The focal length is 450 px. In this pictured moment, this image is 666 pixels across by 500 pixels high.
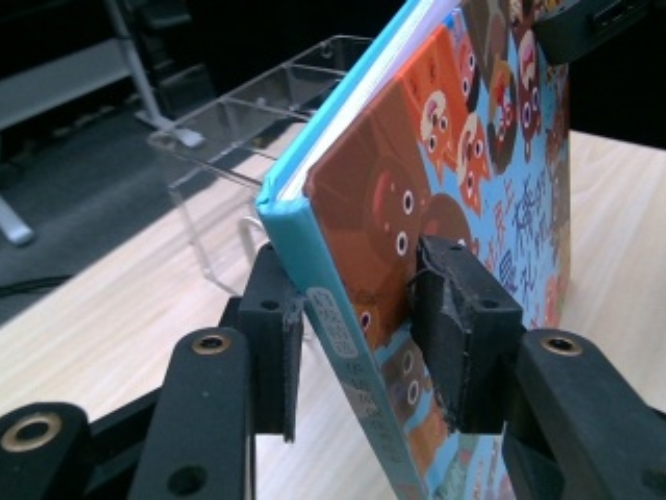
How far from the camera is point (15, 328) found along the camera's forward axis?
396mm

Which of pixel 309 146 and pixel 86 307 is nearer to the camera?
pixel 309 146

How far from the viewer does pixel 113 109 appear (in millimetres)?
2233

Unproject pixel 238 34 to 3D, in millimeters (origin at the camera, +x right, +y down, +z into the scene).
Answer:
(-307, -697, 1448)

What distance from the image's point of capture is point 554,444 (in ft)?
0.194

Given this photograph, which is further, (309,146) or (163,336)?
(163,336)

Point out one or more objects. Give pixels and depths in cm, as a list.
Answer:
- stand (236, 115): 38.3 cm

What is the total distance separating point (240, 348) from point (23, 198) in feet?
6.698

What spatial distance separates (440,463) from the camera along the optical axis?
132 mm

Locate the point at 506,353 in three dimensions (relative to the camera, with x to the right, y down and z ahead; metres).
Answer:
(0.029, 0.017, 0.076)

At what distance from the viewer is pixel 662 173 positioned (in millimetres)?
466

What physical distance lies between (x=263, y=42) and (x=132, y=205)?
0.734 meters

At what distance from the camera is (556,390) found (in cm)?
6.1

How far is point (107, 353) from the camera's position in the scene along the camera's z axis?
1.198 feet

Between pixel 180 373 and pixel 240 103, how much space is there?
1.147ft

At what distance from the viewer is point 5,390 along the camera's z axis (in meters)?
0.348

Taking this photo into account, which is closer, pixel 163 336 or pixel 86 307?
pixel 163 336

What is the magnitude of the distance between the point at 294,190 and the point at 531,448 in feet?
0.184
